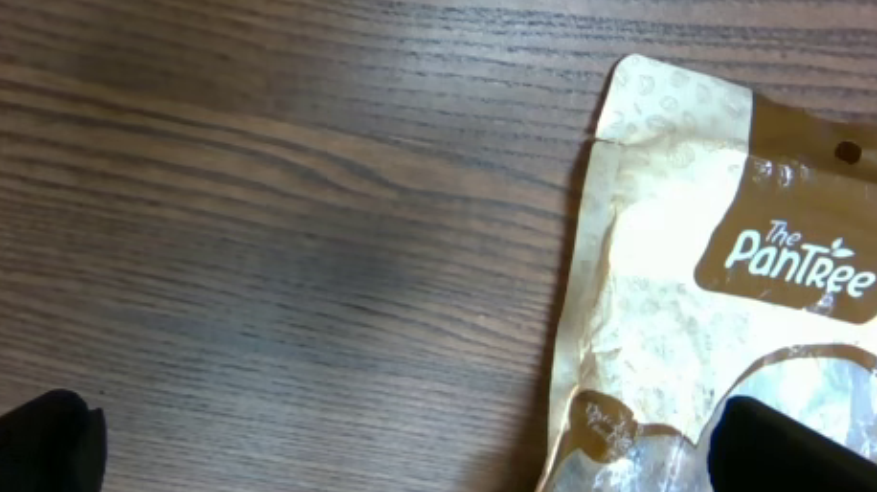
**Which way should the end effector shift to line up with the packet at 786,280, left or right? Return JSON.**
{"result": "right"}

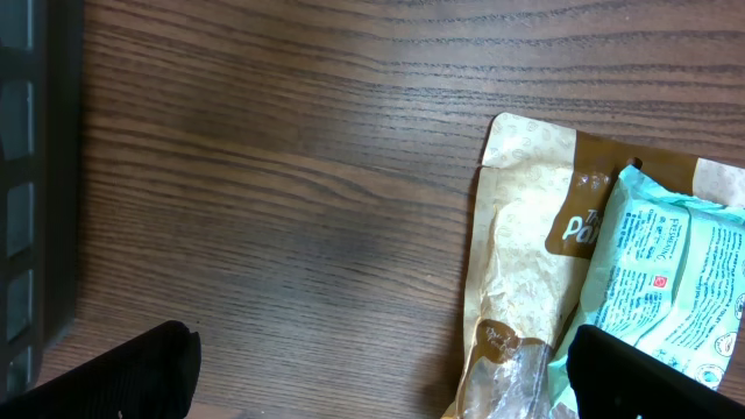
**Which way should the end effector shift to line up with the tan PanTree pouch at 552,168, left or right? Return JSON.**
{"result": "right"}

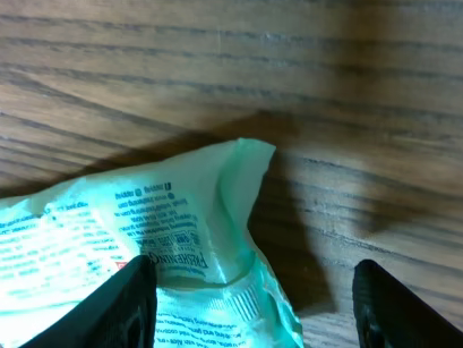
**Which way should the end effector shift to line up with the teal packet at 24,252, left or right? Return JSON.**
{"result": "left"}

